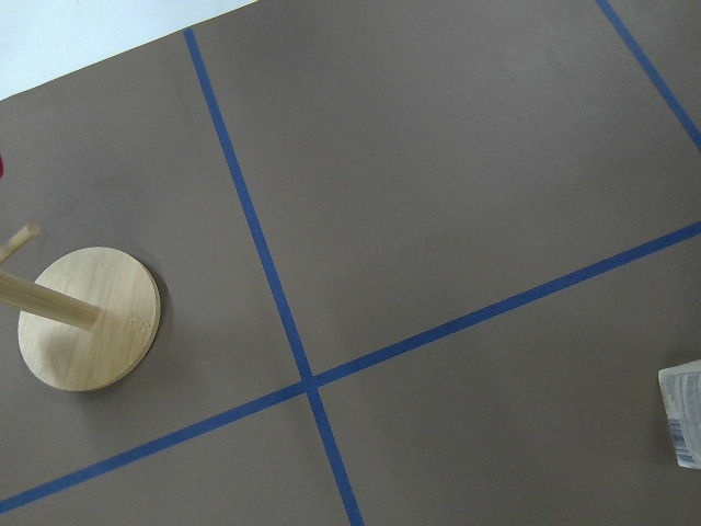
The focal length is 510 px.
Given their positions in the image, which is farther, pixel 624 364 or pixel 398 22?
pixel 398 22

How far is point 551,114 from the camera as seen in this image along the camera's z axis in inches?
18.71

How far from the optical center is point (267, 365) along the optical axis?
0.432 meters

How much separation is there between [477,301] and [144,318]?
287mm

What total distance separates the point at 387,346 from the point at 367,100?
24.0 cm

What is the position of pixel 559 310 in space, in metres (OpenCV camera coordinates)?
(0.173, 0.037, 0.423)

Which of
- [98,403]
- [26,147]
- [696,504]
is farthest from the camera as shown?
[26,147]

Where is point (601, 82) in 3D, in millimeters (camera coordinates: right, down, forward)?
(237, -173, 480)

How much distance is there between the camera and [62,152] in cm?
51.1

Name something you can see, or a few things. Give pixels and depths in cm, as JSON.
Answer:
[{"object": "milk", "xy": [685, 414], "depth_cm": 36.2}]

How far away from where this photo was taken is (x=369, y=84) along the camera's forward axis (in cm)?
50.2

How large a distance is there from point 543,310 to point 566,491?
0.139 metres

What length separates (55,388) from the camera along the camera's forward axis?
443 millimetres

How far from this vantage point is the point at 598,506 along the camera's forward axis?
0.379 meters

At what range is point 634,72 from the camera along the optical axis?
1.575ft

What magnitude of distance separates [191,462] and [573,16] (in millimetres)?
545

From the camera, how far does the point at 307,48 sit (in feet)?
1.709

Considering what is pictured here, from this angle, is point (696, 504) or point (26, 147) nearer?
point (696, 504)
